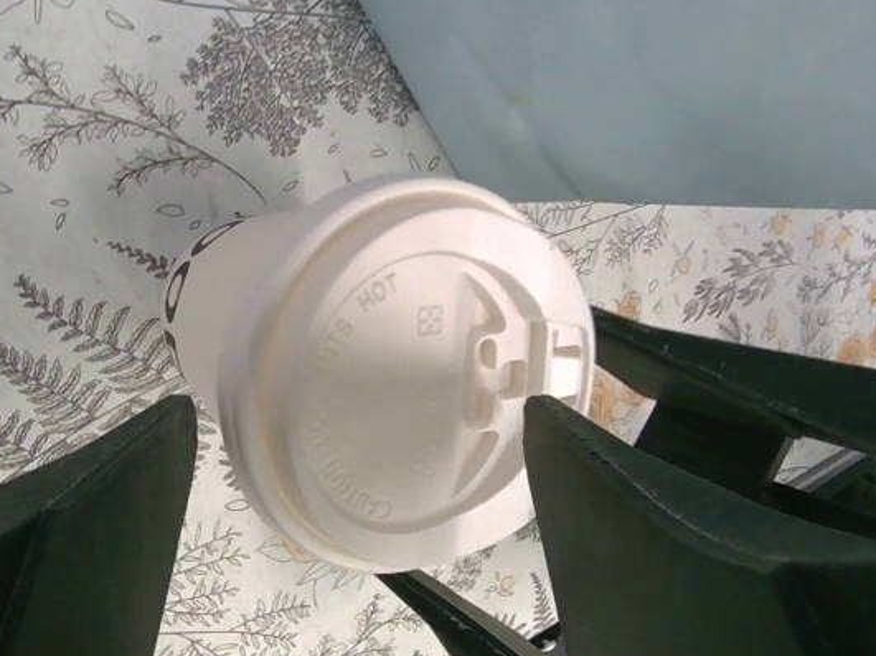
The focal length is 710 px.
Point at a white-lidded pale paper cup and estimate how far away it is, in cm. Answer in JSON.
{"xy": [376, 312], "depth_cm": 13.9}
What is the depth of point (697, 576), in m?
0.073
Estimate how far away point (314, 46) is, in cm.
24.9
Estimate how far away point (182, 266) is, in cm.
23.4
